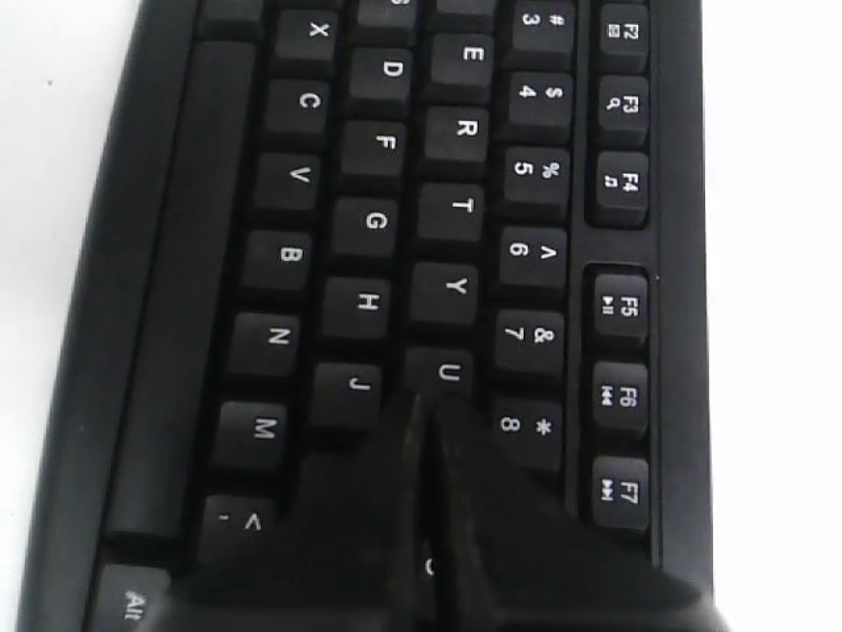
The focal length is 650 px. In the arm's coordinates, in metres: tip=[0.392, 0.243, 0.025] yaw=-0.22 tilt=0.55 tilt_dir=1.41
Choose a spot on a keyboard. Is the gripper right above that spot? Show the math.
Keyboard: pixel (383, 158)
Going straight down, the gripper lands at: (428, 466)
Offset right in the picture: about -0.011 m
Offset up in the picture: about 0.068 m
Picture right, in the arm's axes = (cos(yaw), sin(yaw)) = (cos(-0.22), sin(-0.22)) = (0.976, -0.218)
Picture up, in the arm's axes = (-sin(yaw), cos(yaw)) = (0.218, 0.976)
Move = offset right * picture right + offset up * picture up = -0.011 * (0.976, -0.218) + 0.068 * (0.218, 0.976) = (0.004, 0.069) m
Target = tip + move = (0.392, 0.243) + (0.004, 0.069) = (0.396, 0.312) m
Distance to move = sqrt(0.004^2 + 0.069^2) = 0.069 m
Lined up (within 0.02 m)? 0.069 >= 0.02, so no
